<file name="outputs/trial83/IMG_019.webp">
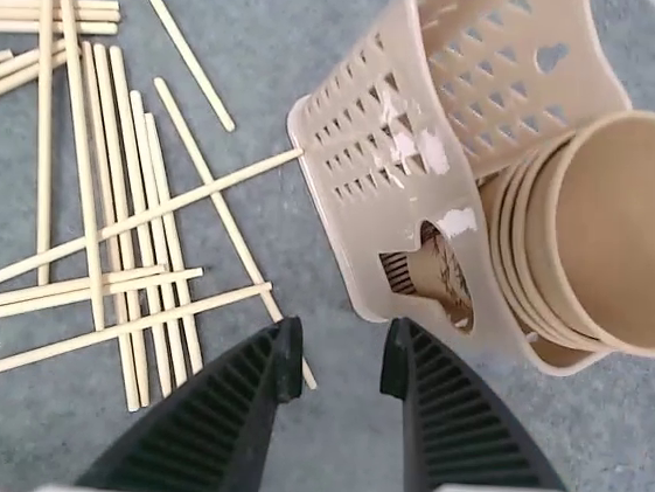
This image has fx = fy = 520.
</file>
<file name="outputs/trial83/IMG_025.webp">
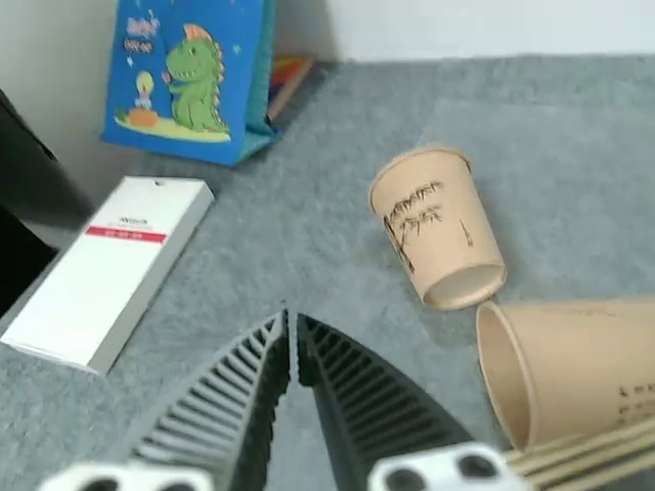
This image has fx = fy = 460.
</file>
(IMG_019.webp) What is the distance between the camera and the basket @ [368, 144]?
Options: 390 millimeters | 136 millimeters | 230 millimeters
230 millimeters
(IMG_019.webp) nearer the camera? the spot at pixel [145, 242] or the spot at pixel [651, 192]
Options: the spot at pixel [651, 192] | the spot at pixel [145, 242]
the spot at pixel [651, 192]
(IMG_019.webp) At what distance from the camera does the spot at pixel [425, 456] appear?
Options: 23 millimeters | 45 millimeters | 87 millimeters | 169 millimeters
87 millimeters
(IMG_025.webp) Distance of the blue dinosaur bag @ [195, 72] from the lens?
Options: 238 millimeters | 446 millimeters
446 millimeters
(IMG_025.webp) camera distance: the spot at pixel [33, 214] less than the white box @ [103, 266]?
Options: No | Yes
No
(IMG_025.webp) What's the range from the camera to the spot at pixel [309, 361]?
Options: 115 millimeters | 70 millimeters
115 millimeters
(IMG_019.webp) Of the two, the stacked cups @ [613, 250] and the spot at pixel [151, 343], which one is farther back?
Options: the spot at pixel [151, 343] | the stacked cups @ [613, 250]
the spot at pixel [151, 343]
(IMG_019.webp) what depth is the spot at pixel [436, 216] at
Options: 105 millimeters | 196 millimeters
196 millimeters
